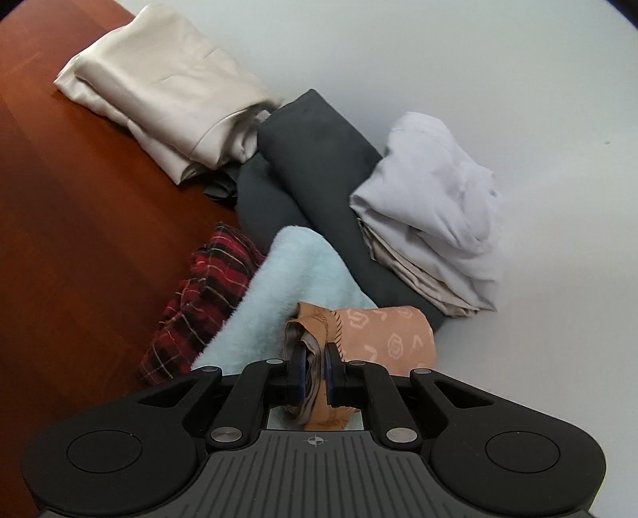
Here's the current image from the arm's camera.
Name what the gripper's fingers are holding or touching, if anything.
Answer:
A peach-orange patterned cloth
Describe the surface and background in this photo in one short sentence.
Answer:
A reddish-brown wooden surface is on the left, next to a plain white area.
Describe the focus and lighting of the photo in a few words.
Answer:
Fairly clear, with soft, even lighting
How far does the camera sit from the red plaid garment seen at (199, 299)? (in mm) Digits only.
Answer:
193
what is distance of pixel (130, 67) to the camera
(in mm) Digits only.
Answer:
220
